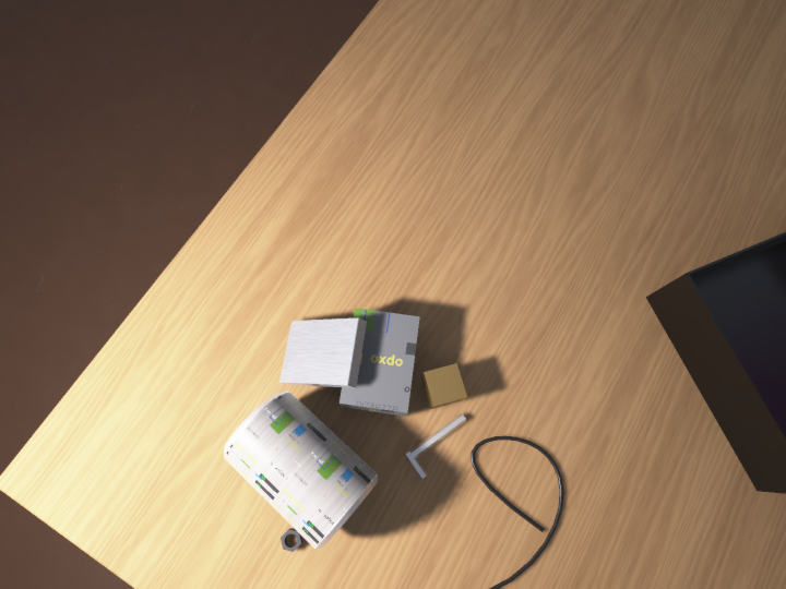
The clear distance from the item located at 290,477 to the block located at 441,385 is 0.074 metres.
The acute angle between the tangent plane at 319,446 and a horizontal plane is 39°.
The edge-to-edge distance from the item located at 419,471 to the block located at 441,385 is 0.011 metres.
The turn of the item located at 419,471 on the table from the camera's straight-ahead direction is 51°.
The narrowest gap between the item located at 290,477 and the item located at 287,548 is 0.014 metres.
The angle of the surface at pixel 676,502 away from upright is 90°.
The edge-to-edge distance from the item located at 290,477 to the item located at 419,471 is 0.036 metres.
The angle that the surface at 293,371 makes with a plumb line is 55°.
